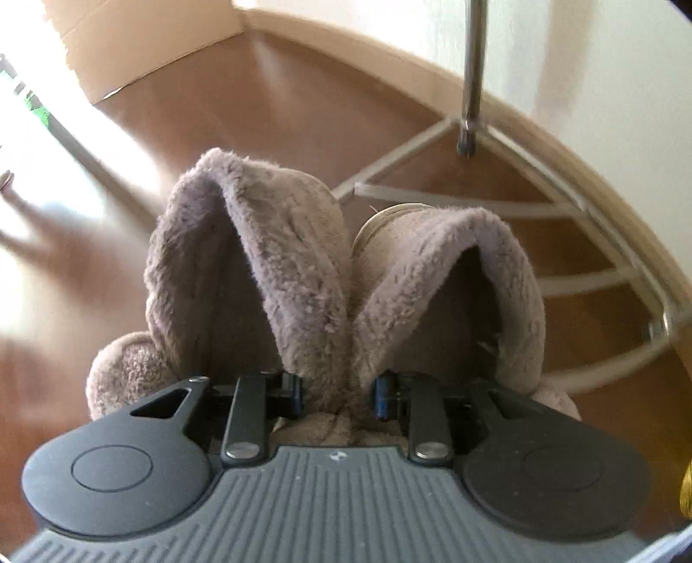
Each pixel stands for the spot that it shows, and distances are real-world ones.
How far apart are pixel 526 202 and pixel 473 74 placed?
0.162 metres

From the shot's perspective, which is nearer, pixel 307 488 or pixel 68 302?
pixel 307 488

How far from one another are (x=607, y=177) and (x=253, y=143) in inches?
19.64

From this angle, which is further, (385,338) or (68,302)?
(68,302)

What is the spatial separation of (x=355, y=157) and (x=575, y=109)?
28.9 cm

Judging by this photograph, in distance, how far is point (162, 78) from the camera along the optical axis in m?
0.743

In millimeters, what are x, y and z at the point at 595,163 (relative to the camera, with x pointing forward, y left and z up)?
(236, -262, 119)

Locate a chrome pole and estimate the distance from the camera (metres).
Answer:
[474,74], 0.273 metres

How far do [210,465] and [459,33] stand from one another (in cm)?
42.5

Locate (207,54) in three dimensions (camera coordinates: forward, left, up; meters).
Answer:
(0.734, 0.385, 0.667)

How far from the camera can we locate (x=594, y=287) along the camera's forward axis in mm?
285

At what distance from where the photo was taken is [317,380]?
0.303 ft

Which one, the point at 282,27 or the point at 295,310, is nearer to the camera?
the point at 295,310

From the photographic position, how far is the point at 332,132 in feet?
1.493

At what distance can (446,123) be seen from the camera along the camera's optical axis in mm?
400

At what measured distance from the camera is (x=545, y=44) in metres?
0.196

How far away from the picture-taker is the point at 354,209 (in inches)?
14.84

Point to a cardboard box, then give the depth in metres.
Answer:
[143,48], 0.752 metres

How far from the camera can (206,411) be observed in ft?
0.255
